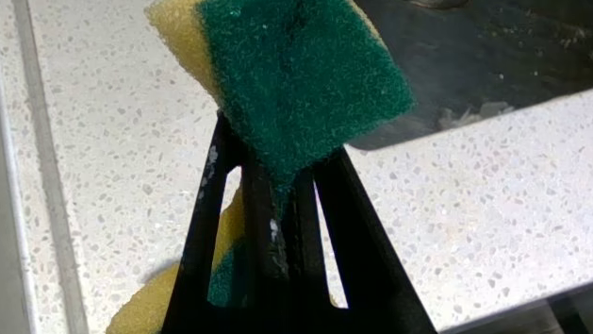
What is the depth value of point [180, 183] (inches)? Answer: 13.3 in.
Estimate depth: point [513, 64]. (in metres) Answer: 0.672 m.
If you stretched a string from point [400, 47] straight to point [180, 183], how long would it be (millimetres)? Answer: 394 mm.
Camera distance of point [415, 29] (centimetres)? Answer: 68.0 cm.
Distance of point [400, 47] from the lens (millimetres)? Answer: 666 mm.
